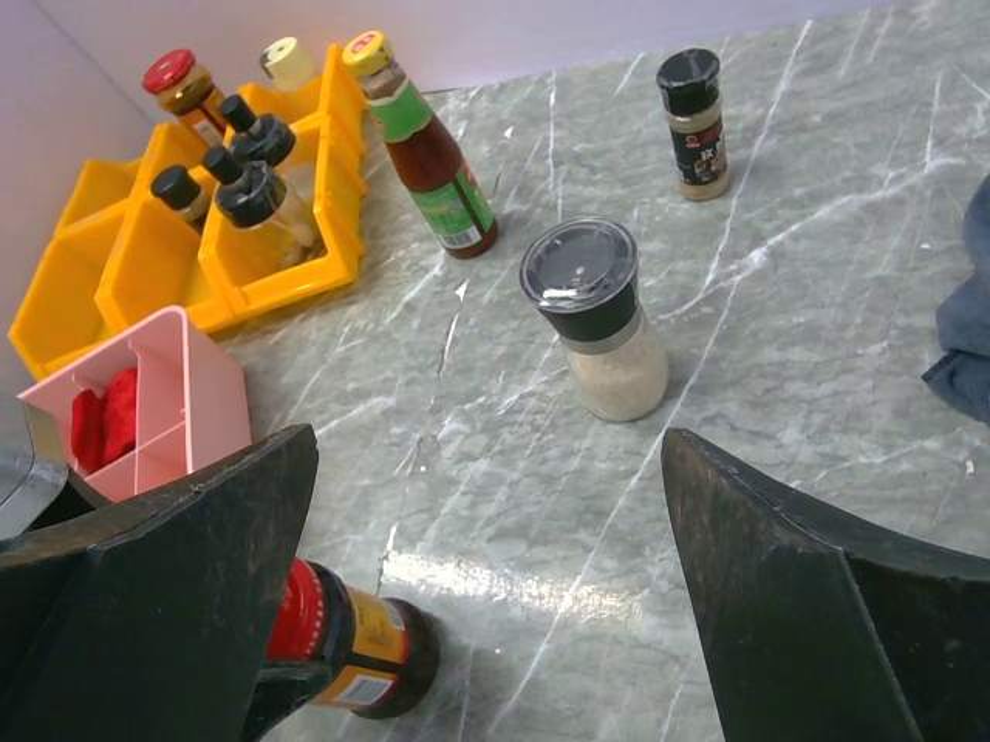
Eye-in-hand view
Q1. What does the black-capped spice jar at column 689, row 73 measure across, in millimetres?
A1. Roughly 36 mm.

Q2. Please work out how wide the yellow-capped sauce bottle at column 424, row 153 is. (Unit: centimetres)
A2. I'd estimate 4.7 cm.

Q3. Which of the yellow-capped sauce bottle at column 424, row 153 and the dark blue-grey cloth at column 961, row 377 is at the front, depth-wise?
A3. The dark blue-grey cloth sits closer.

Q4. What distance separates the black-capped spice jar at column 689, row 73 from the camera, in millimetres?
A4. Somewhere near 397 mm.

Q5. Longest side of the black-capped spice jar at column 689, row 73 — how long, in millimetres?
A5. Best guess, 109 mm.

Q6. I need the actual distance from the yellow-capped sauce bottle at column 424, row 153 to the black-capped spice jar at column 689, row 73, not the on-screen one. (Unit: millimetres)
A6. Best guess: 190 mm.

